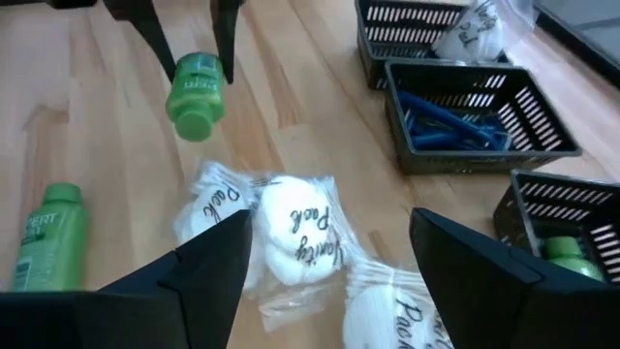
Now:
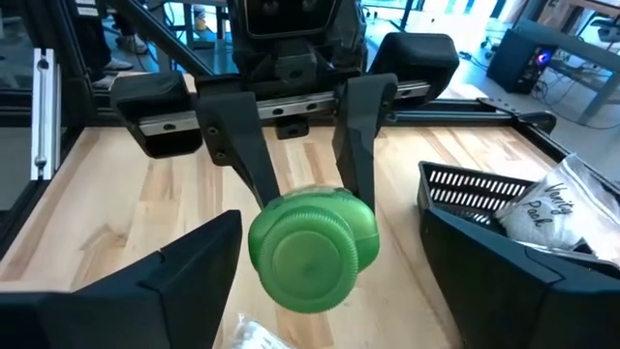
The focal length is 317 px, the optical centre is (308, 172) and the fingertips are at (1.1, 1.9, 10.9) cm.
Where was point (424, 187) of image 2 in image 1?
[361, 28]
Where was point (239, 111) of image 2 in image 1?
out of view
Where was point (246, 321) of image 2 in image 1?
[202, 160]
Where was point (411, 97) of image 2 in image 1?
out of view
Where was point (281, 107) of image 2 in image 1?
out of view
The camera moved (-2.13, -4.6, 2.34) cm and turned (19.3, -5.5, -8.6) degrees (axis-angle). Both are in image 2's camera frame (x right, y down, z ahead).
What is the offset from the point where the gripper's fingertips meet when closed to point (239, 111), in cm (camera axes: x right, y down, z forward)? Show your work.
Match in image 1: out of view, so can't triangulate
Depth by eye: about 15.1 cm
Right of the camera = (x - centre x) * depth / focal length = (239 - 308) * 15.1 / 317 = -3.3 cm
Down from the camera = (y - centre y) * depth / focal length = (111 - 172) * 15.1 / 317 = -2.9 cm
Offset = (right, down, depth) - fingertips = (-3.3, -2.9, 15.1) - (1.1, 1.9, 10.9) = (-4.4, -4.8, 4.2) cm
Would the fingertips close on that exact spot? no
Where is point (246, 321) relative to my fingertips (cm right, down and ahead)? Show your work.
Match in image 1: (202, 160)
Lens distortion: small
Without the rotation = (202, 160) rotated by (-19.3, 5.5, 8.6) degrees = (227, 254)
Disparity in y = 254 - 321 = -67 px
Pixels from centre = 254 - 172 = 82 px
Depth = (focal length * move down - pixels from centre * move ahead) / disparity = (317 * (-4.6) - 82 * 2.34) / (-67) = (-1458.2 - 191.88) / (-67) = -1650.08 / (-67) = 24.6 cm
Right of the camera: about -4.9 cm
Down from the camera: about 11.7 cm
Offset = (right, down, depth) - fingertips = (-4.9, 11.7, 24.6) - (1.1, 1.9, 10.9) = (-6.0, 9.8, 13.7) cm
Would the fingertips close on that exact spot? no
